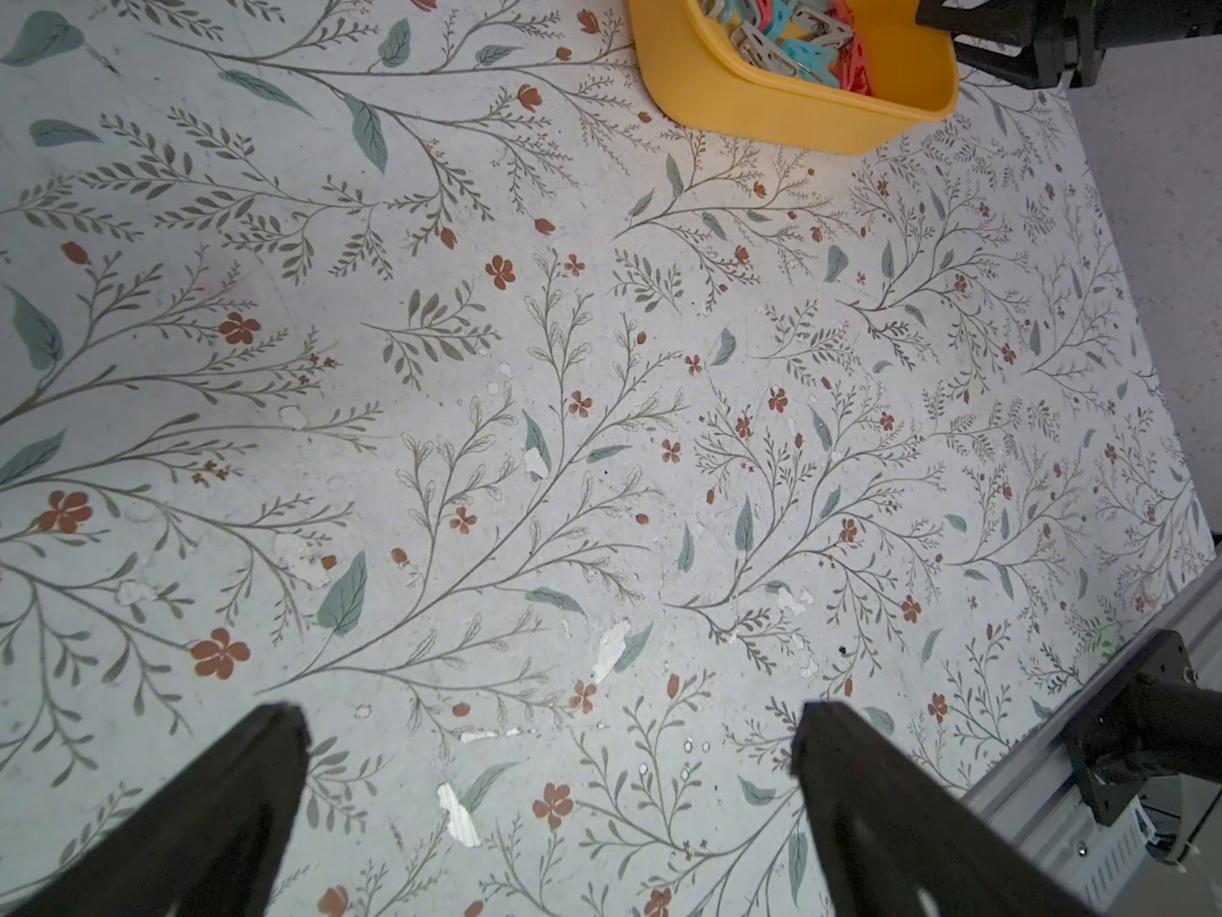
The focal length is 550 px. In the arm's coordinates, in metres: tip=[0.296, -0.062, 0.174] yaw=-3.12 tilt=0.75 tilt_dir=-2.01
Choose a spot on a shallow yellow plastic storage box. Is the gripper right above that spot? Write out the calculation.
Shallow yellow plastic storage box: pixel (710, 88)
Going straight down, the gripper lands at: (425, 607)
Error right in the image ~ 0.145 m
Error up in the image ~ 0.272 m
Image right, in the arm's axes = (cos(yaw), sin(yaw)) = (cos(-3.12), sin(-3.12)) = (-1.000, -0.022)
Image up, in the arm's axes = (-sin(yaw), cos(yaw)) = (0.022, -1.000)
Move = error right * image right + error up * image up = 0.145 * (-1.000, -0.022) + 0.272 * (0.022, -1.000) = (-0.139, -0.275) m
Goal = tip + move = (0.296, -0.062) + (-0.139, -0.275) = (0.157, -0.337) m
Distance to move = sqrt((-0.139)**2 + (-0.275)**2) = 0.308 m
Lined up (within 0.02 m)? 0.308 >= 0.02, so no
